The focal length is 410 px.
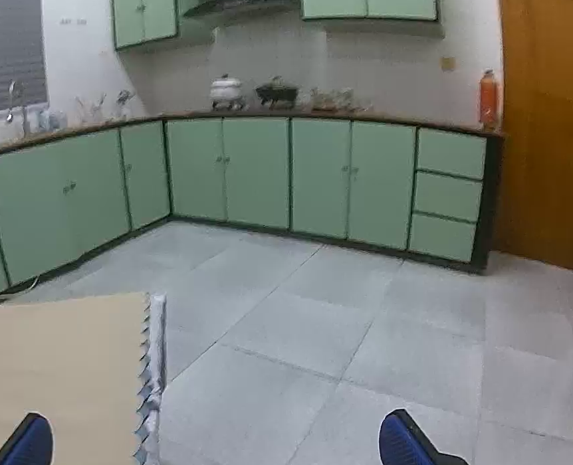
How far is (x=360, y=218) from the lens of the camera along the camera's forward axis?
7.769 feet

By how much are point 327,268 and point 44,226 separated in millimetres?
1546

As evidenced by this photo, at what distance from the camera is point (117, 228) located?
2453 mm

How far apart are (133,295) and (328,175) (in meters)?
1.779

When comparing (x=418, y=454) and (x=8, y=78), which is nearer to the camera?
(x=418, y=454)

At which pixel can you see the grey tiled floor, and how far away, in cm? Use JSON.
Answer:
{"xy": [348, 349], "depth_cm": 147.4}

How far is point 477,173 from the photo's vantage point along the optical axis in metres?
2.001

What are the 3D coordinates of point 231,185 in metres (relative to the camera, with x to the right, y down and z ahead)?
(-0.353, -0.315, 2.667)

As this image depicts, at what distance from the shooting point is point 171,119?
2703 millimetres

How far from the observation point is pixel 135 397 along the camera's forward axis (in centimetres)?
46.8

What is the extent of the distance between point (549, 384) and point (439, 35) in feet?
6.830

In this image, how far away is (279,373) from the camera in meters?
1.321

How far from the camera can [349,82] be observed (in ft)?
8.748

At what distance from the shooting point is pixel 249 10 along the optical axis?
2485 millimetres

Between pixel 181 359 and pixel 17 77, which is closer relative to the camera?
pixel 181 359

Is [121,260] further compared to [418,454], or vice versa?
[121,260]

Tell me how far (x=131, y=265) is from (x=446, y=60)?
2.351m

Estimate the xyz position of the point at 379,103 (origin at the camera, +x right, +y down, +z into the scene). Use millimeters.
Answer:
(648, -876, 2631)
